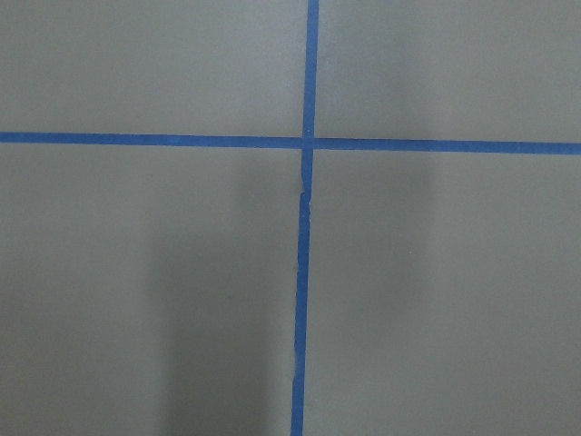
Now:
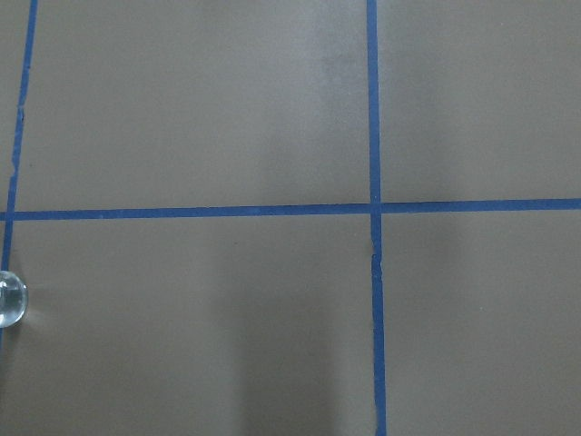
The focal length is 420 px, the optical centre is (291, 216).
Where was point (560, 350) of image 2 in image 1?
[487, 297]
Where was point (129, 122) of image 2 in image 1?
[34, 32]
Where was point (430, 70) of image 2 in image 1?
out of view
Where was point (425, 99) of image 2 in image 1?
[368, 27]
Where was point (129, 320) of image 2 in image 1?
[27, 256]
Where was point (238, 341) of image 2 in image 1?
[150, 283]
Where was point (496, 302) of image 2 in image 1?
[426, 246]
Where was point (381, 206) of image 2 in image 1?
[314, 141]
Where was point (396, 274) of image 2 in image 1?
[325, 215]
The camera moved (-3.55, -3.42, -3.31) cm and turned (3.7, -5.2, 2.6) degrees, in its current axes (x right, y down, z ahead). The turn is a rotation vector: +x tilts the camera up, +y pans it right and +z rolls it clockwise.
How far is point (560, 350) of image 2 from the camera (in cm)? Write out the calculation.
Same point in image 1: (487, 297)
Lens distortion: small
Corrected for the turn = (487, 297) rotated by (-3.7, 5.2, -2.6) degrees = (543, 320)
Disparity in y = 320 - 350 = -30 px
Pixels from centre = 320 - 216 = 104 px
Depth = (focal length × move down - pixels from centre × move ahead) / disparity = (420 × (-3.42) - 104 × (-3.31)) / (-30) = (-1436.4 - (-344.24)) / (-30) = -1092.16 / (-30) = 36.4 cm
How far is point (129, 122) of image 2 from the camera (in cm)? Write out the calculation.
Same point in image 1: (34, 32)
Lens distortion: small
Corrected for the turn = (34, 32) rotated by (-3.7, 5.2, -2.6) degrees = (82, 82)
Disparity in x = 82 - 129 = -47 px
Pixels from centre = 82 - 291 = -209 px
Depth = (focal length × move right - pixels from centre × move ahead) / disparity = (420 × (-3.55) - (-209) × (-3.31)) / (-47) = (-1491 - 691.79) / (-47) = -2182.79 / (-47) = 46.4 cm
